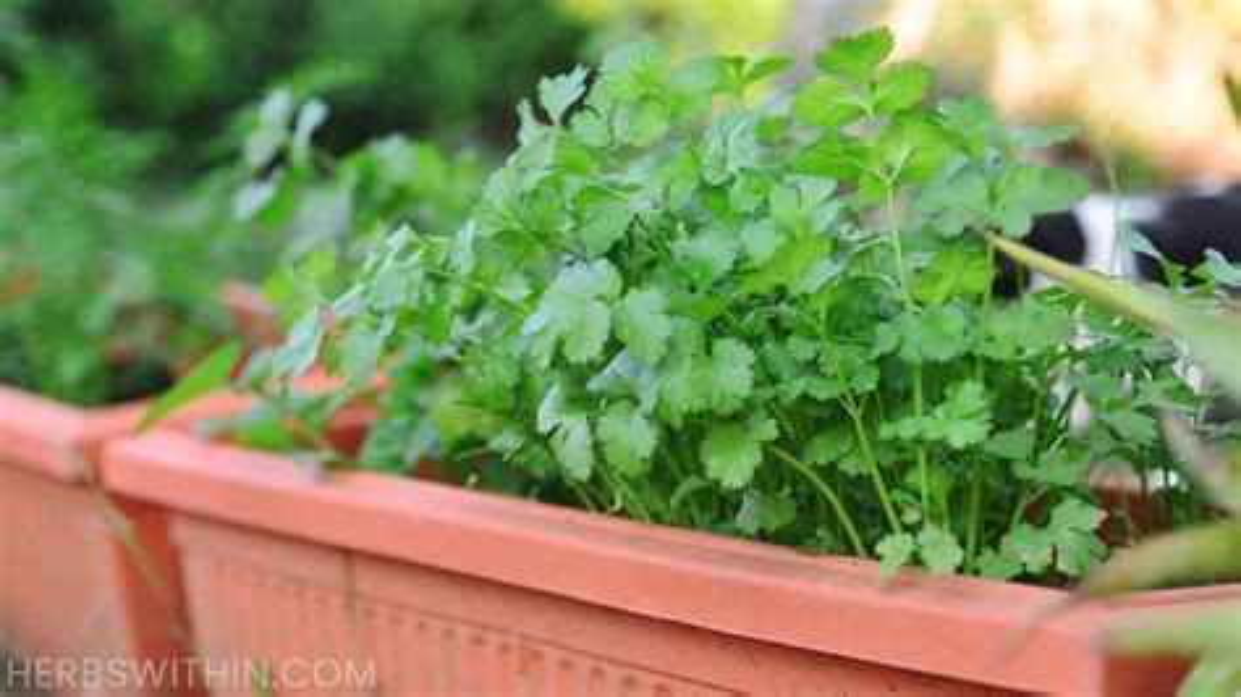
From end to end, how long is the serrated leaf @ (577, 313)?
47 mm
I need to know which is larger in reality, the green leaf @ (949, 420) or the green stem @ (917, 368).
the green stem
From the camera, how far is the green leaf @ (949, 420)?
1029 mm
